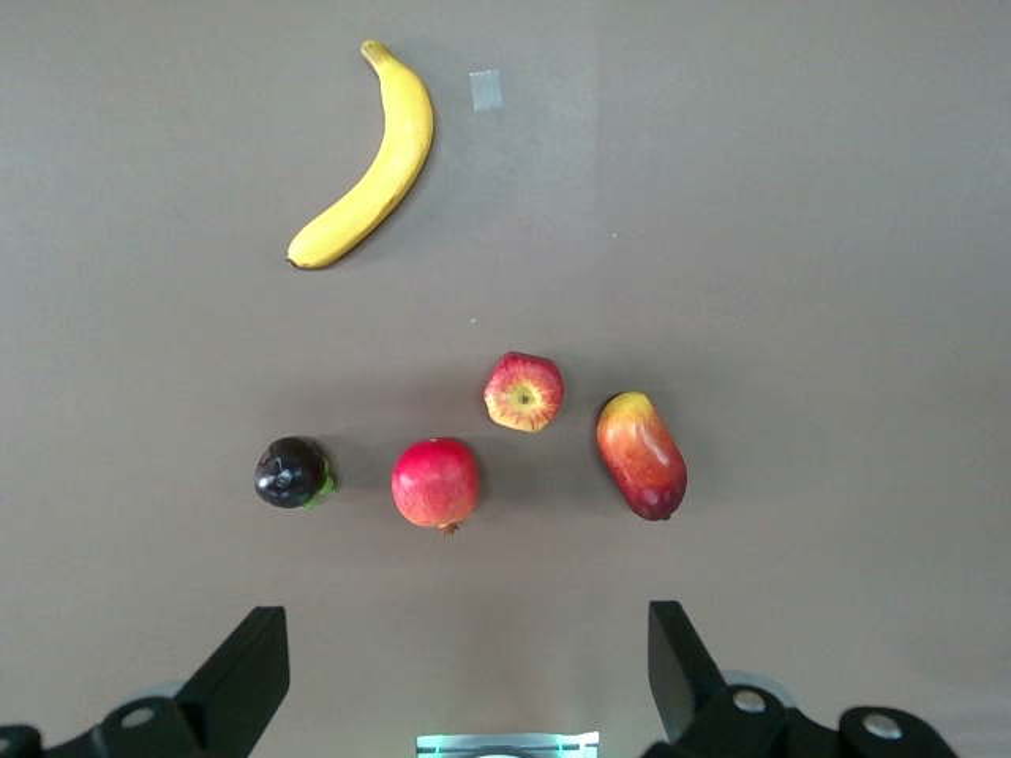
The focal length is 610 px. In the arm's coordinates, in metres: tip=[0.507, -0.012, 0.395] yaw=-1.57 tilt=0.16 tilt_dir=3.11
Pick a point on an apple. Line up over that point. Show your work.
Apple: at (525, 390)
Spot straight below the gripper: (501, 345)
Offset right in the image ≈ 0.020 m
Offset up in the image ≈ -0.027 m
Image right, in the arm's axes = (cos(yaw), sin(yaw)) = (cos(-1.57), sin(-1.57)) = (0.001, -1.000)
Image up, in the arm's axes = (-sin(yaw), cos(yaw)) = (1.000, 0.001)
Move = offset right × image right + offset up × image up = 0.020 × (0.001, -1.000) + (-0.027) × (1.000, 0.001) = (-0.027, -0.020) m
Goal = tip + move = (0.507, -0.012) + (-0.027, -0.020) = (0.480, -0.032) m
Distance to move = √((-0.027)² + (-0.020)²) = 0.034 m
Lined up before the move (within 0.02 m)? 0.034 ≥ 0.02, so no
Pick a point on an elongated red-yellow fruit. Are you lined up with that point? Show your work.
Elongated red-yellow fruit: at (640, 454)
Spot straight below the gripper: (501, 345)
Offset right in the image ≈ 0.118 m
Offset up in the image ≈ -0.086 m
Image right, in the arm's axes = (cos(yaw), sin(yaw)) = (cos(-1.57), sin(-1.57)) = (0.001, -1.000)
Image up, in the arm's axes = (-sin(yaw), cos(yaw)) = (1.000, 0.001)
Move = offset right × image right + offset up × image up = 0.118 × (0.001, -1.000) + (-0.086) × (1.000, 0.001) = (-0.086, -0.118) m
Goal = tip + move = (0.507, -0.012) + (-0.086, -0.118) = (0.421, -0.130) m
Distance to move = √((-0.086)² + (-0.118)²) = 0.146 m
Lined up (within 0.02 m)? 0.146 ≥ 0.02, so no
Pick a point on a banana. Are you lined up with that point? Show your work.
Banana: at (356, 213)
Spot straight below the gripper: (501, 345)
Offset right in the image ≈ -0.114 m
Offset up in the image ≈ 0.116 m
Image right, in the arm's axes = (cos(yaw), sin(yaw)) = (cos(-1.57), sin(-1.57)) = (0.001, -1.000)
Image up, in the arm's axes = (-sin(yaw), cos(yaw)) = (1.000, 0.001)
Move = offset right × image right + offset up × image up = -0.114 × (0.001, -1.000) + 0.116 × (1.000, 0.001) = (0.116, 0.114) m
Goal = tip + move = (0.507, -0.012) + (0.116, 0.114) = (0.623, 0.102) m
Distance to move = √(0.116² + 0.114²) = 0.163 m
Lined up (within 0.02 m)? 0.163 ≥ 0.02, so no
